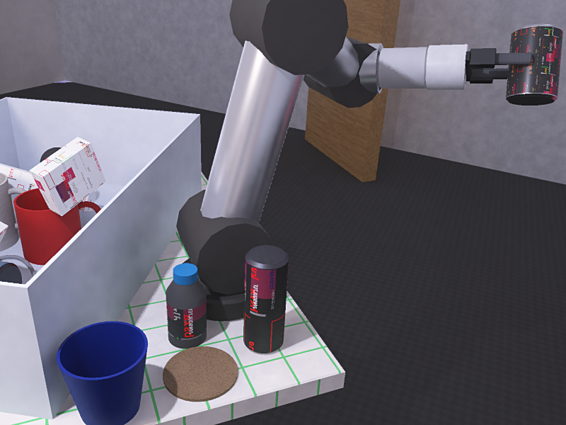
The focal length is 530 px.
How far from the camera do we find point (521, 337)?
74.21 inches

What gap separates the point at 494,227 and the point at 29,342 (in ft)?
8.21

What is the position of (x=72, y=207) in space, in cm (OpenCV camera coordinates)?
(-31.6, -0.7, 79.4)

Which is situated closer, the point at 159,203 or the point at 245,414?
the point at 245,414

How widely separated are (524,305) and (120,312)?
70.29 inches

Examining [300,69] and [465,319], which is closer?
[300,69]

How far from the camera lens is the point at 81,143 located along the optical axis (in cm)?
77.7

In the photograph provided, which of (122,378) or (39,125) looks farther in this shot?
(39,125)

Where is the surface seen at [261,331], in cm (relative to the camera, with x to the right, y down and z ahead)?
(-2.7, 14.8, 65.7)

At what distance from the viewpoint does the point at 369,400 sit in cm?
158.1

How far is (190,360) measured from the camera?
653 millimetres

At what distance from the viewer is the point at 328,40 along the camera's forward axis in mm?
620

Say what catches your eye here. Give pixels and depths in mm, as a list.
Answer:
- box [68, 176]: 766 mm
- coaster [200, 374]: 634 mm
- mug [8, 213]: 853 mm

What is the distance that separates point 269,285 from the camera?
0.63m

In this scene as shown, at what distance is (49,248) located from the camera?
81.7 cm

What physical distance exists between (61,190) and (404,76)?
22.26 inches

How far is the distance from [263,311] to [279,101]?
0.842 ft

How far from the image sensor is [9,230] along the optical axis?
0.86 m
